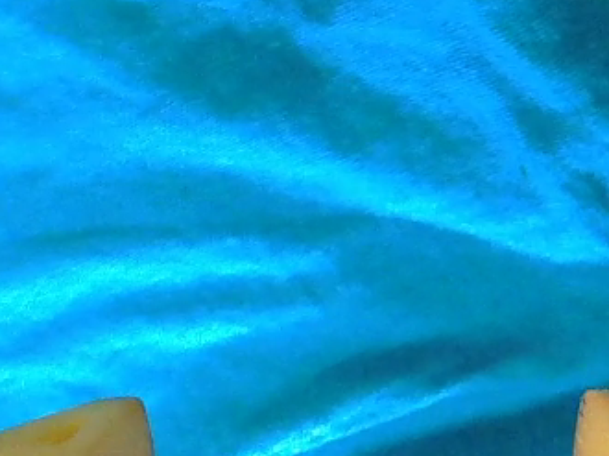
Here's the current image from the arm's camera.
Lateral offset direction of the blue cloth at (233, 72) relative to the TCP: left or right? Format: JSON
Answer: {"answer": "left"}
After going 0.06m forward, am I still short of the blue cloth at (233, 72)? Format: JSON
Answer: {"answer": false}
